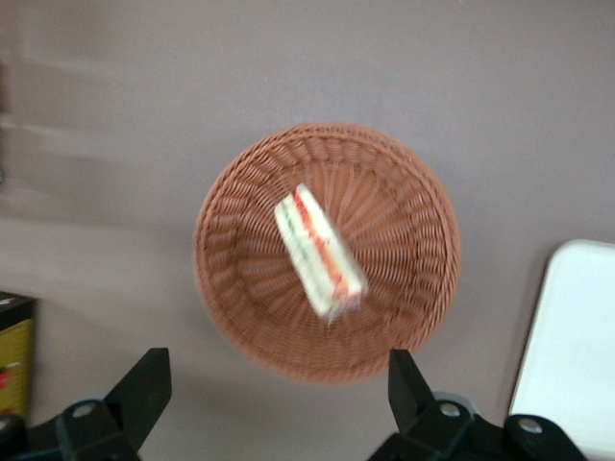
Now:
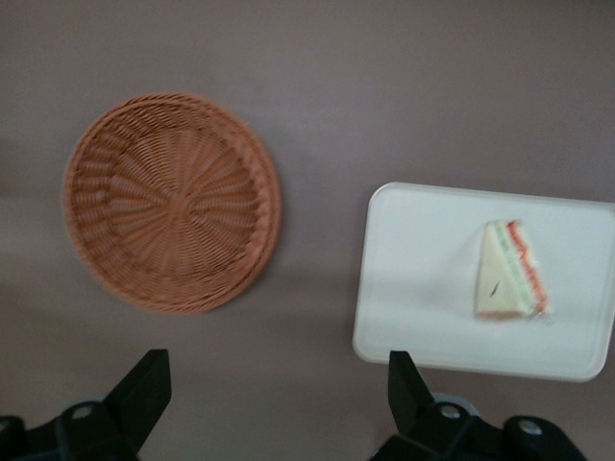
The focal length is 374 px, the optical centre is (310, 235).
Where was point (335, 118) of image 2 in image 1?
[517, 160]
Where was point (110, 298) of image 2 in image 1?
[227, 349]
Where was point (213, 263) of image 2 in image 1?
[357, 321]
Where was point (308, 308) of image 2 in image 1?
[458, 376]
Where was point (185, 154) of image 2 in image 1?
[337, 192]
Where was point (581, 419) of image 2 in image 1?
out of view
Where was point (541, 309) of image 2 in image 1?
out of view
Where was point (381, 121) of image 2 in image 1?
[571, 166]
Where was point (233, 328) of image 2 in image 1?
[367, 393]
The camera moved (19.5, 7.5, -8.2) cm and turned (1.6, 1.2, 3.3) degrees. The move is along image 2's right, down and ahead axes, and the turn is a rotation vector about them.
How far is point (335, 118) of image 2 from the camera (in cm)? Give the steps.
Same point in image 1: (517, 160)
Lens distortion: small
Corrected for the turn = (517, 160) rotated by (-1.6, -1.2, -3.3) degrees = (502, 160)
Disparity in x = 502 - 335 = 167 px
Pixels from centre = 502 - 310 = 192 px
Depth = (focal length * move right - pixels from centre * move ahead) / disparity = (374 * 19.5 - 192 * (-8.2)) / 167 = (7293 - (-1574.4)) / 167 = 8867.4 / 167 = 53.1 cm
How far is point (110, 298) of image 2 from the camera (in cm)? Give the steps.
Same point in image 1: (227, 349)
Lens distortion: small
Corrected for the turn = (227, 349) rotated by (-1.6, -1.2, -3.3) degrees = (225, 366)
Disparity in x = 225 - 110 = 115 px
Pixels from centre = 225 - 310 = -85 px
Depth = (focal length * move right - pixels from centre * move ahead) / disparity = (374 * 19.5 - (-85) * (-8.2)) / 115 = (7293 - 697) / 115 = 6596 / 115 = 57.4 cm
